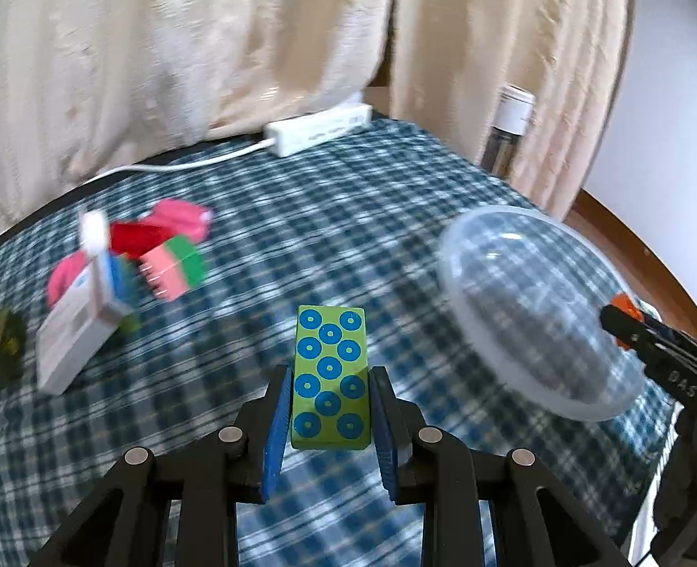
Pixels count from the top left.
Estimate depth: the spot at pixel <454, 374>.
20.1 centimeters
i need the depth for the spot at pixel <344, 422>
10.7 centimeters
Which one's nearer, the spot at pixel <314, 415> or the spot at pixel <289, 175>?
the spot at pixel <314, 415>
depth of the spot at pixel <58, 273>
20.5 centimeters
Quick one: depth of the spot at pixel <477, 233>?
29.0 centimeters
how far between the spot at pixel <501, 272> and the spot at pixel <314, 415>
23.7 centimeters
